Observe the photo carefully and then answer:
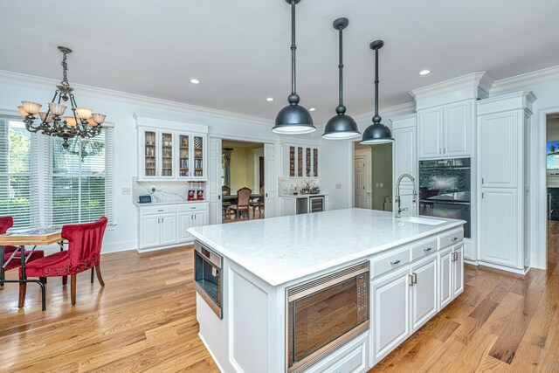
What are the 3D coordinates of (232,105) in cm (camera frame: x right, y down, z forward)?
(-94, -163, 517)

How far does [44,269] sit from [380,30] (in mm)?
4100

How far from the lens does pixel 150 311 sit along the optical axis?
2549 mm

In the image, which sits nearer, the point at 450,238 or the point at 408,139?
the point at 450,238

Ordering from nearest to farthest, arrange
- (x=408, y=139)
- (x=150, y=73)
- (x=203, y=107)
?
(x=150, y=73), (x=408, y=139), (x=203, y=107)

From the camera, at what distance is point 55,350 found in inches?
77.5

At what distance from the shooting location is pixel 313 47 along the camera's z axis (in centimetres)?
292

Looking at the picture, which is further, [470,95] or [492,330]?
[470,95]

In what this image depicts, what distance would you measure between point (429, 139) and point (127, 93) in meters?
5.07

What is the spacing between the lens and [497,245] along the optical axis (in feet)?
11.8

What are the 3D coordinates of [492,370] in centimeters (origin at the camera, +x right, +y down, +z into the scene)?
(145, 125, 175)

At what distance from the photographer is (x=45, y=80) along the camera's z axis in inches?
151

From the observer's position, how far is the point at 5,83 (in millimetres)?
3699

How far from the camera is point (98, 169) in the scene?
4426 millimetres

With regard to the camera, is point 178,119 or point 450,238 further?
point 178,119

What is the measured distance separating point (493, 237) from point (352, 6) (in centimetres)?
358

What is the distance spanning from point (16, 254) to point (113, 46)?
2608 millimetres

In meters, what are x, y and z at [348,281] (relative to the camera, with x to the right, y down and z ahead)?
(0.41, 0.56, 1.52)

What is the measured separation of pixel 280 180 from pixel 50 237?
4.75m

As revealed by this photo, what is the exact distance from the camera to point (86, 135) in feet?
10.8

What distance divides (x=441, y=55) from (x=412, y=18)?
3.28ft

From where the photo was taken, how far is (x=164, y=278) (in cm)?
338

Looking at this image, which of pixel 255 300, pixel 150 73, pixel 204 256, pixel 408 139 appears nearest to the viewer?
pixel 255 300
